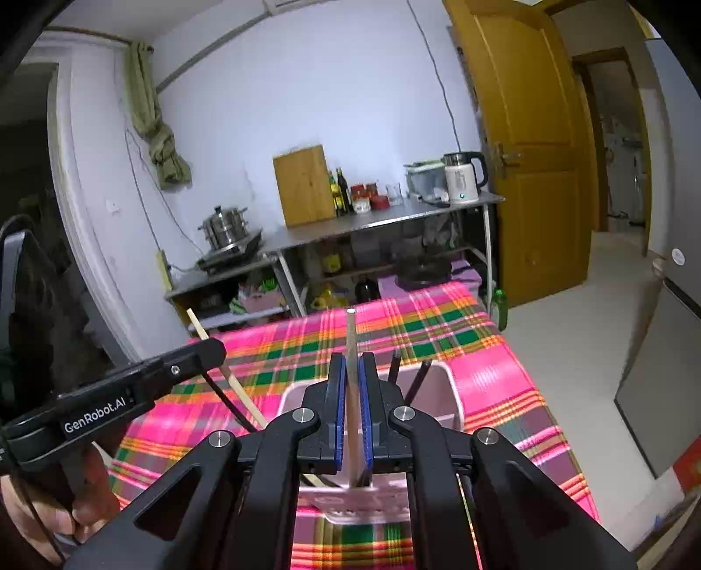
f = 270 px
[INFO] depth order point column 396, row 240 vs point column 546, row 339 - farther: point column 396, row 240
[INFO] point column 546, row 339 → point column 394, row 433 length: 1.5 meters
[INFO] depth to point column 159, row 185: 1.3 meters
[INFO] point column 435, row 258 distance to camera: 1.4 meters
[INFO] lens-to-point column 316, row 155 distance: 1.4 meters
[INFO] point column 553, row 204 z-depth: 1.2 meters
